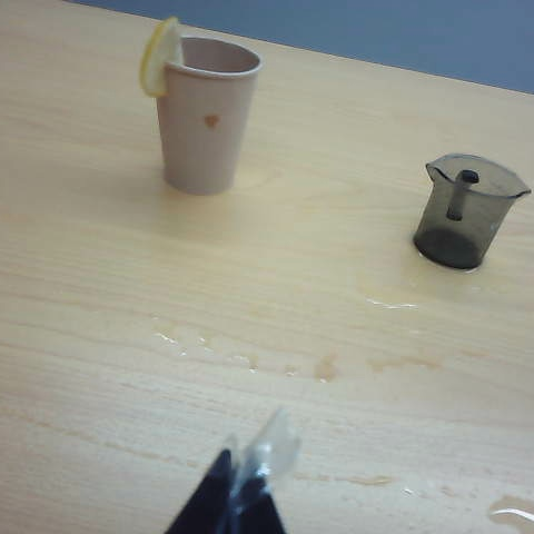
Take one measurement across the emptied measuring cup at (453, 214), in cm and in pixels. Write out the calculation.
Actual size ≈ 8.3 cm
Endpoints: (425, 255), (490, 161)
Apparent size = √((490 − 425)² + (255 − 161)²) = 114 px
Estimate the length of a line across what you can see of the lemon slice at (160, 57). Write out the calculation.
Actual size ≈ 4.3 cm
Endpoints: (144, 90), (177, 27)
Apparent size = √((177 − 144)² + (90 − 27)²) = 71 px
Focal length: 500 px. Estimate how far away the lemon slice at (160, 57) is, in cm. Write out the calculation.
Depth = focal length × actual size / apparent size = 500 × 4.3 / 71 = 30.3 cm
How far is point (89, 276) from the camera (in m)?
0.294
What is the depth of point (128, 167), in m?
0.395
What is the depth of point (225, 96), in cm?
32.6
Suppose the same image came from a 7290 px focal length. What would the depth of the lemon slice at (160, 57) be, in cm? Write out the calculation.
Depth = focal length × actual size / apparent size = 7290 × 4.3 / 71 = 441.5 cm
